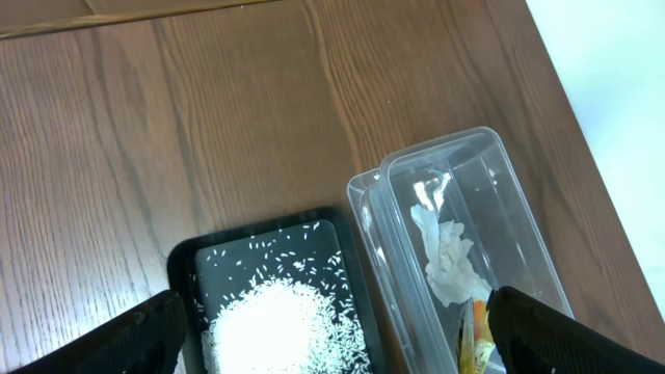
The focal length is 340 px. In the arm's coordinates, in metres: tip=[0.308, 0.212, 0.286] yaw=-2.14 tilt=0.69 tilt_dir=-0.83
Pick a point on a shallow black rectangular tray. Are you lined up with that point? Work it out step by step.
Shallow black rectangular tray: pixel (183, 264)
Where the gripper would land, going straight down: (278, 271)
Offset right in the picture ~ -0.100 m
Offset up in the picture ~ 0.006 m
Picture right, in the arm's axes = (cos(yaw), sin(yaw)) = (cos(-2.14), sin(-2.14)) = (-0.539, -0.842)
Picture up, in the arm's axes = (-sin(yaw), cos(yaw)) = (0.842, -0.539)
Move = offset right * picture right + offset up * picture up = -0.100 * (-0.539, -0.842) + 0.006 * (0.842, -0.539) = (0.059, 0.081) m
Target = tip + move = (0.308, 0.212) + (0.059, 0.081) = (0.367, 0.293) m
Length of the move = sqrt(0.059**2 + 0.081**2) = 0.100 m
Lined up (within 0.02 m)? 0.100 >= 0.02, so no
